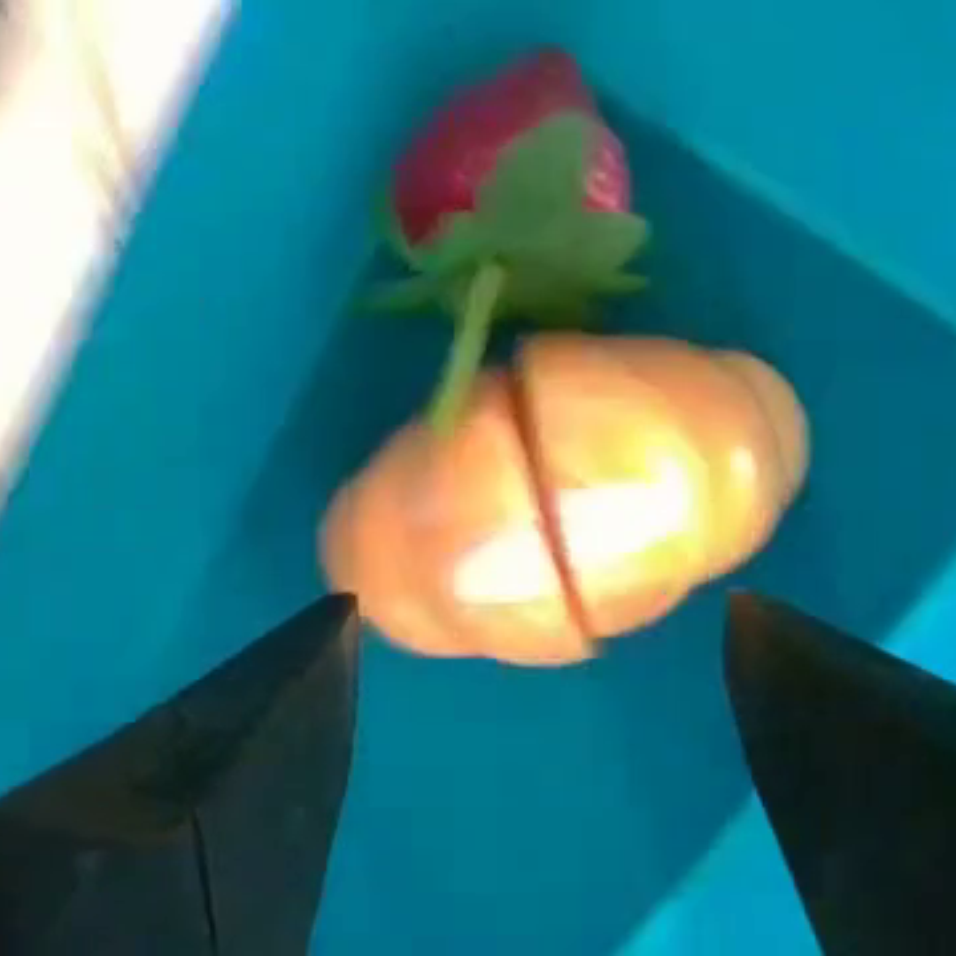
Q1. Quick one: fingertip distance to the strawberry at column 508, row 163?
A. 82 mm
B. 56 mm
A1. B

